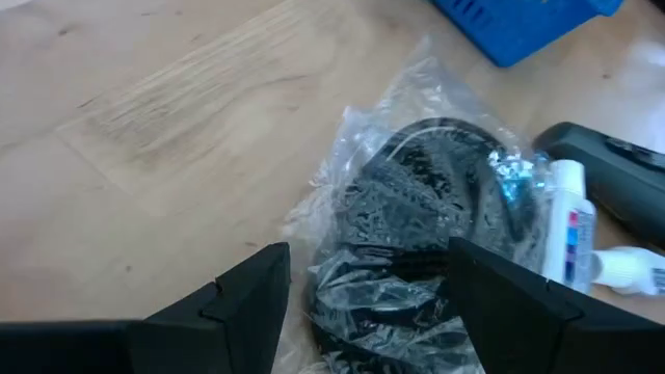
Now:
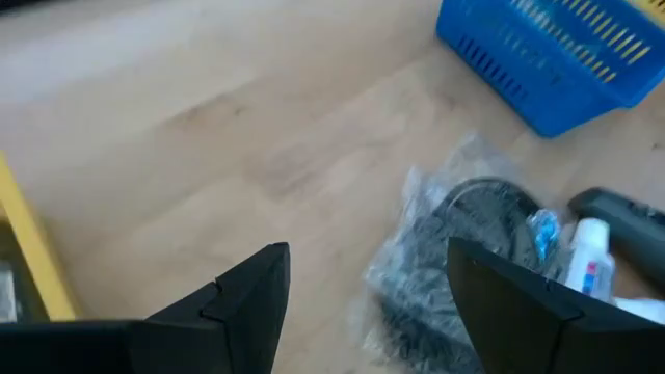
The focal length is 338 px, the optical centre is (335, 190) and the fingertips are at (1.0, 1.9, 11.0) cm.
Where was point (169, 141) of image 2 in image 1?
out of view
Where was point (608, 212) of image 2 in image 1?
[584, 151]
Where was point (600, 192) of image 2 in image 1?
[569, 128]
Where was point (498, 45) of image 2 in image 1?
out of view
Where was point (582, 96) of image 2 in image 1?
[552, 5]
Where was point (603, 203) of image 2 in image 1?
[575, 140]
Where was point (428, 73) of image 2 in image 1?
out of view
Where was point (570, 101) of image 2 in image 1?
[536, 14]
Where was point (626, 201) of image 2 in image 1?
[600, 136]
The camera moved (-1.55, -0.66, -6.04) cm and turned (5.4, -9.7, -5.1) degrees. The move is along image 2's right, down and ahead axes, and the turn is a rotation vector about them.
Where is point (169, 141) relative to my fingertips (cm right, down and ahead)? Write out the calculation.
Same point in image 1: out of view, so can't triangulate
Estimated depth ~ 19.4 cm
Right of the camera = (x - centre x) * depth / focal length = (169 - 335) * 19.4 / 338 = -9.5 cm
Down from the camera = (y - centre y) * depth / focal length = (141 - 190) * 19.4 / 338 = -2.8 cm
Offset = (right, down, depth) - fingertips = (-9.5, -2.8, 19.4) - (1.0, 1.9, 11.0) = (-10.5, -4.7, 8.4) cm
Is that point where the fingertips would close? no
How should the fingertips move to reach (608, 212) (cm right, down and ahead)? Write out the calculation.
Same point in image 1: (584, 151)
Lens distortion: small
Corrected for the turn = (584, 151) rotated by (-5.4, 9.7, 5.1) degrees = (686, 208)
Parallax in x = 686 - 608 = 78 px
Pixels from centre = 686 - 335 = 351 px
Depth = (focal length * move right - pixels from centre * move ahead) / parallax = (338 * (-1.55) - 351 * (-6.04)) / 78 = (-523.9 - (-2120.04)) / 78 = 1596.14 / 78 = 20.5 cm
Right of the camera ~ 16.8 cm
Down from the camera ~ 1.3 cm
Offset = (right, down, depth) - fingertips = (16.8, 1.3, 20.5) - (1.0, 1.9, 11.0) = (15.8, -0.6, 9.5) cm
Is that point where the fingertips would close? no
